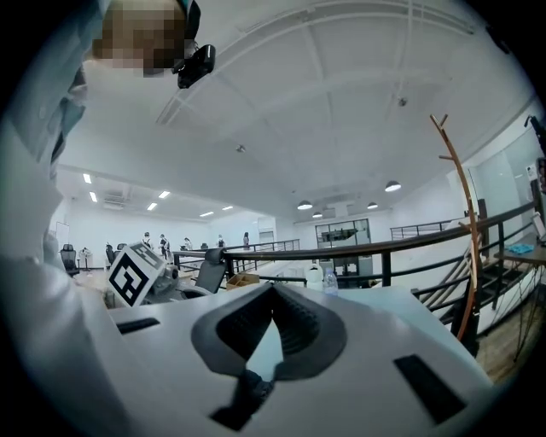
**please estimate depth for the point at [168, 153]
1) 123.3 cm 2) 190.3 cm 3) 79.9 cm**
2

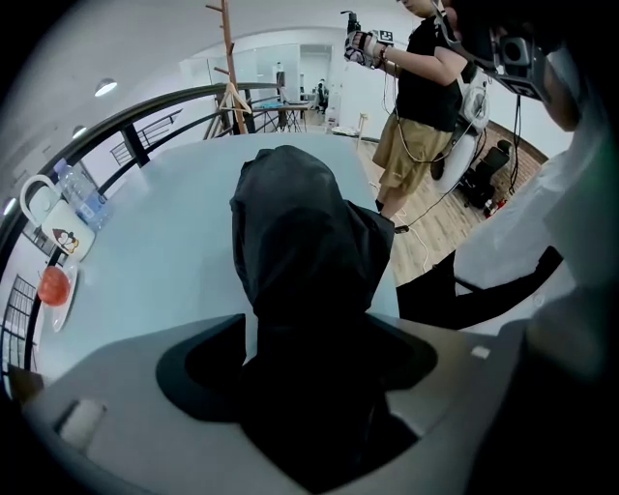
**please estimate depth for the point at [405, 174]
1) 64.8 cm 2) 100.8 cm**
1

